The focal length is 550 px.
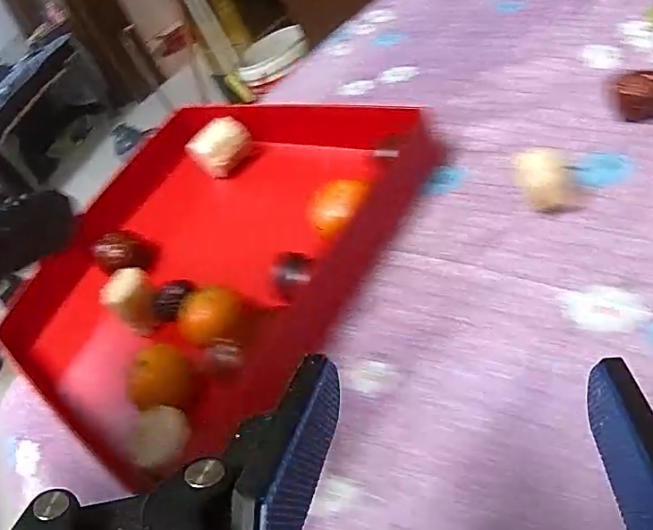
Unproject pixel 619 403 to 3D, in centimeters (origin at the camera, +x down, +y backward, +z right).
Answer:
(2.6, -8.6, 5.1)

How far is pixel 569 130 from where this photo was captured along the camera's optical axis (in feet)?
0.863

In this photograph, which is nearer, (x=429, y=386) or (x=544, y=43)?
(x=429, y=386)

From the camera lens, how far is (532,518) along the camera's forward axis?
0.153 m

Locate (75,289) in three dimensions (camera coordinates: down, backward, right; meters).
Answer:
(0.020, -0.379, -0.188)

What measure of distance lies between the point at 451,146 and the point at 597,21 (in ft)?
0.509

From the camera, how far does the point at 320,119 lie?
33.2cm

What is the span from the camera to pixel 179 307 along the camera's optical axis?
0.294 meters

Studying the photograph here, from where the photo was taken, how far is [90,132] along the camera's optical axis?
370.6 cm

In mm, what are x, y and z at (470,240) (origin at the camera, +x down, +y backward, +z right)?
(-11, -247, 66)

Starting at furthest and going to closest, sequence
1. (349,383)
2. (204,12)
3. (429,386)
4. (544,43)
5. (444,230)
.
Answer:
(204,12) > (544,43) > (444,230) > (349,383) > (429,386)

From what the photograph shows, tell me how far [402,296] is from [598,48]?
0.211 m

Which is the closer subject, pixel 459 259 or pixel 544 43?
pixel 459 259

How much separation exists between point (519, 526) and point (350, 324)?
12.1cm

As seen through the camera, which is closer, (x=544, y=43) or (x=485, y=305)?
(x=485, y=305)

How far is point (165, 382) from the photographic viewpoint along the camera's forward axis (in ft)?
0.795

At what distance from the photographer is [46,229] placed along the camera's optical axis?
143mm

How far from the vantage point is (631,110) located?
0.779 ft

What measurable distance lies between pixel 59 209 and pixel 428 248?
0.169 m

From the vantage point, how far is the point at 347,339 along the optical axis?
9.57 inches

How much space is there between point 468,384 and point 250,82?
1.977m

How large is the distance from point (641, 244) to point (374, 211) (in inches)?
4.83

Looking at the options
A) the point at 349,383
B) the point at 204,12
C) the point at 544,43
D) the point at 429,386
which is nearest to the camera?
the point at 429,386
